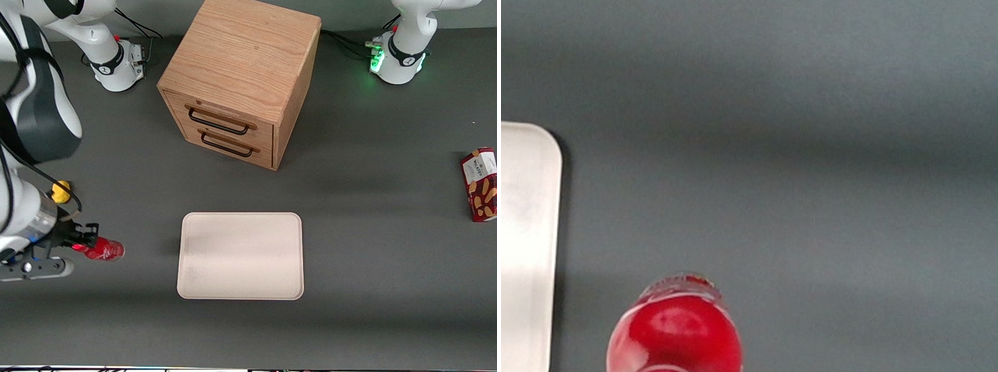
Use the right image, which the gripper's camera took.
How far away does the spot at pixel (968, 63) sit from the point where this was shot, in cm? 54.1
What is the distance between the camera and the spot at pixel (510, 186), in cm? 48.1
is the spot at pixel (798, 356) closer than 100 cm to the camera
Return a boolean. True
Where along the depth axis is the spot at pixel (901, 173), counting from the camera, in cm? 53.4
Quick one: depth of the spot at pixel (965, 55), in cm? 54.1
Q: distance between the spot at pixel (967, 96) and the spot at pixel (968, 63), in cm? 3.1
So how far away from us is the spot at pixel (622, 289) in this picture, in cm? 49.8
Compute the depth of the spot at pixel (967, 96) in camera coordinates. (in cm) 54.2
